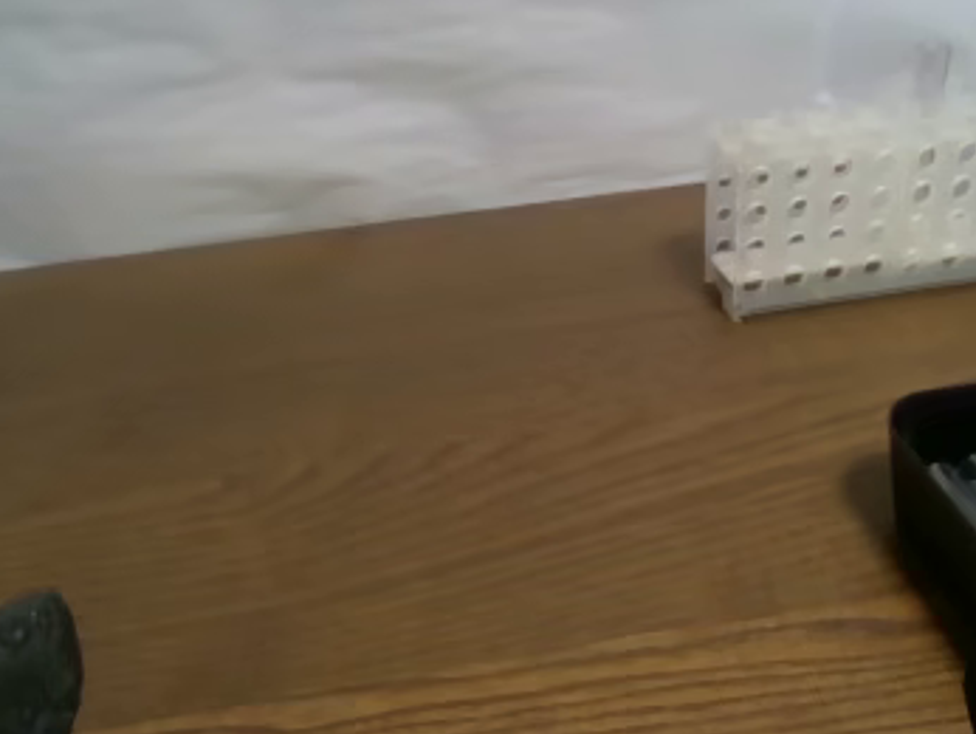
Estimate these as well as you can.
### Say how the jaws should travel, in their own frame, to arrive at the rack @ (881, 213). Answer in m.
Right 0.175 metres, down 0.087 metres, forward 0.375 metres

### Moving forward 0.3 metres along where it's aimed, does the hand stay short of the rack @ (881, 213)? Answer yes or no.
Yes

